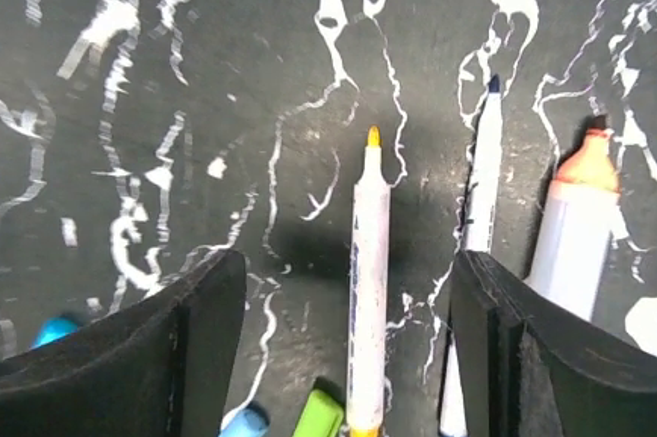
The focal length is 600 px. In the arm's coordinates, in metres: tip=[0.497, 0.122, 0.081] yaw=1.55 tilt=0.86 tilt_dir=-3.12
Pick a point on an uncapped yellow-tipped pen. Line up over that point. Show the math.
Uncapped yellow-tipped pen: pixel (368, 280)
Spot straight below the gripper: (360, 238)
Gap right in the picture ≈ 0.002 m
Gap up in the picture ≈ -0.015 m
Picture right, in the arm's axes = (cos(yaw), sin(yaw)) = (cos(1.55), sin(1.55)) = (0.021, 1.000)
Picture up, in the arm's axes = (-sin(yaw), cos(yaw)) = (-1.000, 0.021)
Move = gap right × picture right + gap up × picture up = 0.002 × (0.021, 1.000) + (-0.015) × (-1.000, 0.021) = (0.015, 0.002) m
Target = tip + move = (0.497, 0.122) + (0.015, 0.002) = (0.512, 0.124) m
Length of the move = √(0.015² + 0.002²) = 0.015 m
Lined up already (within 0.02 m)? 0.015 < 0.02, so yes
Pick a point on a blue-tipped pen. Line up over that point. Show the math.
Blue-tipped pen: pixel (477, 188)
Spot straight below the gripper: (360, 238)
Gap right in the picture ≈ 0.041 m
Gap up in the picture ≈ 0.017 m
Picture right, in the arm's axes = (cos(yaw), sin(yaw)) = (cos(1.55), sin(1.55)) = (0.021, 1.000)
Picture up, in the arm's axes = (-sin(yaw), cos(yaw)) = (-1.000, 0.021)
Move = gap right × picture right + gap up × picture up = 0.041 × (0.021, 1.000) + 0.017 × (-1.000, 0.021) = (-0.016, 0.041) m
Target = tip + move = (0.497, 0.122) + (-0.016, 0.041) = (0.481, 0.163) m
Length of the move = √((-0.016)² + 0.041²) = 0.044 m
Lined up already (within 0.02 m)? 0.044 ≥ 0.02, so no
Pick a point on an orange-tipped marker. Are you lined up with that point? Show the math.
Orange-tipped marker: pixel (577, 232)
Spot straight below the gripper: (360, 238)
Gap right in the picture ≈ 0.074 m
Gap up in the picture ≈ 0.003 m
Picture right, in the arm's axes = (cos(yaw), sin(yaw)) = (cos(1.55), sin(1.55)) = (0.021, 1.000)
Picture up, in the arm's axes = (-sin(yaw), cos(yaw)) = (-1.000, 0.021)
Move = gap right × picture right + gap up × picture up = 0.074 × (0.021, 1.000) + 0.003 × (-1.000, 0.021) = (-0.001, 0.074) m
Target = tip + move = (0.497, 0.122) + (-0.001, 0.074) = (0.496, 0.196) m
Length of the move = √((-0.001)² + 0.074²) = 0.074 m
Lined up (within 0.02 m)? 0.074 ≥ 0.02, so no
